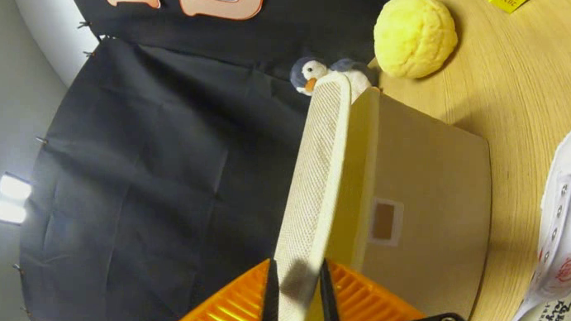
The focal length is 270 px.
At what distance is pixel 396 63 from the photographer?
36.7 centimetres

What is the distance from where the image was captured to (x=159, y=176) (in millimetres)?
968

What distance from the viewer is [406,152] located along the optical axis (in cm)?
19.9

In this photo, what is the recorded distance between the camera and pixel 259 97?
1100mm

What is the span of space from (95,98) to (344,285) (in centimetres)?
129.7

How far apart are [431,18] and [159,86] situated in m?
1.071

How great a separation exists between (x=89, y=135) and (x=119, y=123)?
15.7 cm

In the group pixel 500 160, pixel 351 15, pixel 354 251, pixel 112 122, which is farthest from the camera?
pixel 112 122

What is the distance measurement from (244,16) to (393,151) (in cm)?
80.2

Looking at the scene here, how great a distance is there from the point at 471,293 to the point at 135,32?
1391 millimetres

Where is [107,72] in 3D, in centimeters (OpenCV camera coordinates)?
(-84.6, -46.1, 101.0)

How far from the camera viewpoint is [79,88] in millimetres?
965

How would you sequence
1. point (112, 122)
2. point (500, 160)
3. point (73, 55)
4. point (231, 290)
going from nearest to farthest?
1. point (231, 290)
2. point (500, 160)
3. point (112, 122)
4. point (73, 55)

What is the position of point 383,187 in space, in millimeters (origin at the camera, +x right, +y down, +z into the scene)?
(70, 22, 184)

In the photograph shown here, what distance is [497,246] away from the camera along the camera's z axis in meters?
0.189

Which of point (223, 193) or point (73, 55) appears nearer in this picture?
point (223, 193)

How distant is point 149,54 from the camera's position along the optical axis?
105.6 centimetres

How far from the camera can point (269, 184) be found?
1044mm

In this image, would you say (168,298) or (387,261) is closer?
(387,261)

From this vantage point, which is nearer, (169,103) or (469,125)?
(469,125)

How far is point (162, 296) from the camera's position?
86.0cm

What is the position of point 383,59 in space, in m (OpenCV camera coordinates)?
(0.156, -0.183, 0.386)
